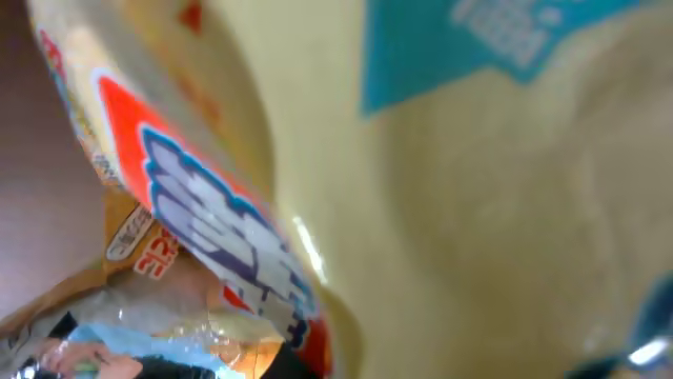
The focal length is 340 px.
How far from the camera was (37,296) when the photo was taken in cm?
21.7

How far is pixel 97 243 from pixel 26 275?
0.148 feet

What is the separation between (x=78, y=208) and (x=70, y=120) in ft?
0.177

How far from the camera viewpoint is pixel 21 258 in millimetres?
208

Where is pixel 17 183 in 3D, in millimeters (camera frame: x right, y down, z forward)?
(-186, -4, 196)

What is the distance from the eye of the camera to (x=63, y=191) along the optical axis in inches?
8.01

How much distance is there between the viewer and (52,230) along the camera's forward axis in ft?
0.682

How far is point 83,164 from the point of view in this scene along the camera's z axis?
0.202 meters

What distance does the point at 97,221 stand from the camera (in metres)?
0.213

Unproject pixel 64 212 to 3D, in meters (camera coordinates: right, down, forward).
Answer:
(-0.167, 0.013, 0.207)

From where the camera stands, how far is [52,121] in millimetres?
192

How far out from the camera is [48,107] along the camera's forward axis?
18.9 cm

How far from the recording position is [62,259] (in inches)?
8.45

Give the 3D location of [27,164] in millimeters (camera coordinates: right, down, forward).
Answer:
(-178, -15, 194)
